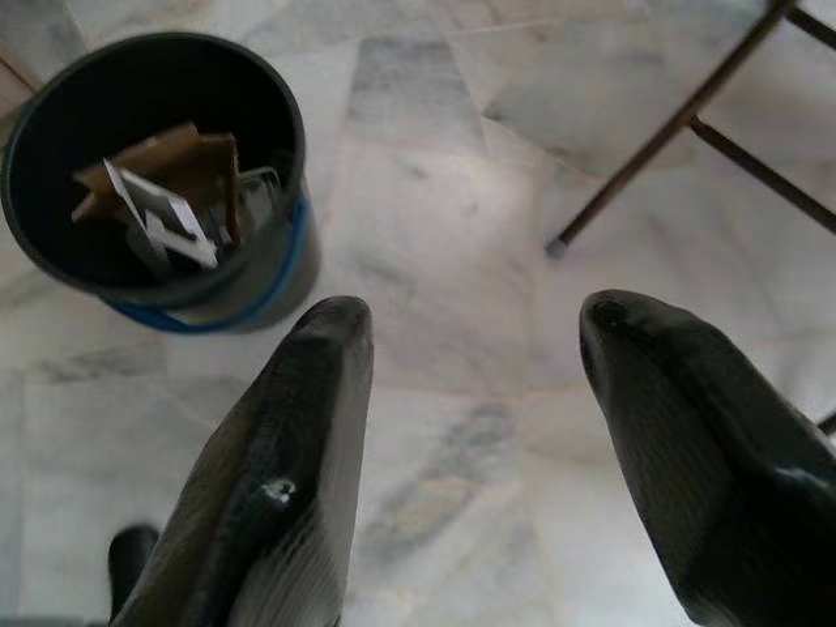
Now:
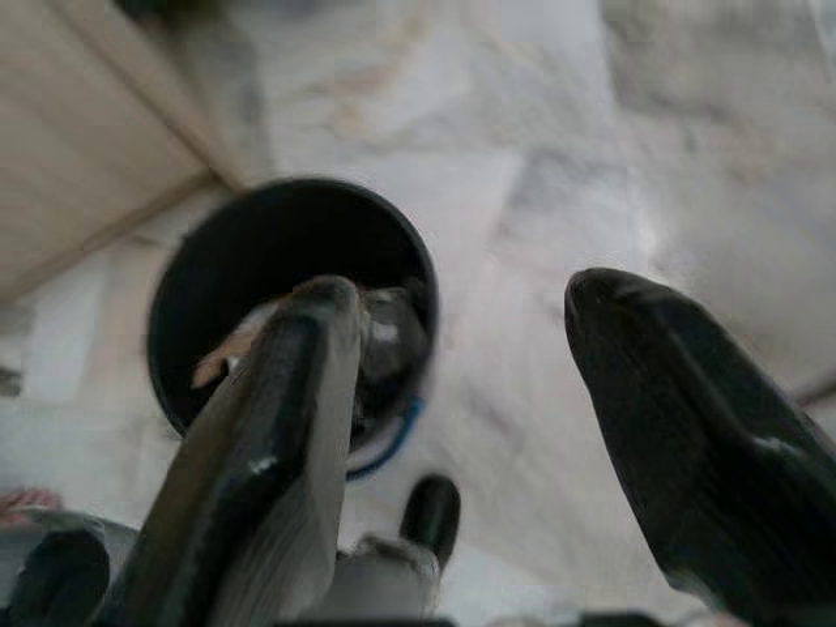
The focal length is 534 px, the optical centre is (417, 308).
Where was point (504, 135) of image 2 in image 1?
[334, 32]
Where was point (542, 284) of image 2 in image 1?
[398, 151]
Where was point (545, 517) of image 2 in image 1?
[447, 346]
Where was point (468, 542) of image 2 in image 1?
[385, 389]
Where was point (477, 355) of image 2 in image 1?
[354, 226]
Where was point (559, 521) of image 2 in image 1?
[460, 345]
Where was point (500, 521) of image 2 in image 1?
[410, 361]
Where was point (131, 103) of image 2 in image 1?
out of view
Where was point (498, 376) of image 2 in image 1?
[377, 239]
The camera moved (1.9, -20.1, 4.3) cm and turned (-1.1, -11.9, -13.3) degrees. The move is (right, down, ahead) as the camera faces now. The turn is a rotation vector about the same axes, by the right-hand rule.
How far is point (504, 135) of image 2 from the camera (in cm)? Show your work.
Match in image 1: (334, 32)
Lens distortion: small
With the camera's turn undone = (334, 32) rotated by (1.1, 11.9, 13.3) degrees = (512, 19)
Disparity in y = 19 - 135 = -116 px
Pixels from centre = 19 - 308 = -289 px
Depth = (focal length * move down - pixels from centre * move ahead) / disparity = (534 * (-20.1) - (-289) * 4.3) / (-116) = (-10733.4 - (-1242.7)) / (-116) = -9490.7 / (-116) = 81.8 cm
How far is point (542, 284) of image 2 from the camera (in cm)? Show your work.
Match in image 1: (398, 151)
Lens distortion: small
With the camera's turn undone = (398, 151) rotated by (1.1, 11.9, 13.3) degrees = (548, 149)
Disparity in y = 149 - 284 = -135 px
Pixels from centre = 149 - 308 = -159 px
Depth = (focal length * move down - pixels from centre * move ahead) / disparity = (534 * (-20.1) - (-159) * 4.3) / (-135) = (-10733.4 - (-683.7)) / (-135) = -10049.7 / (-135) = 74.4 cm
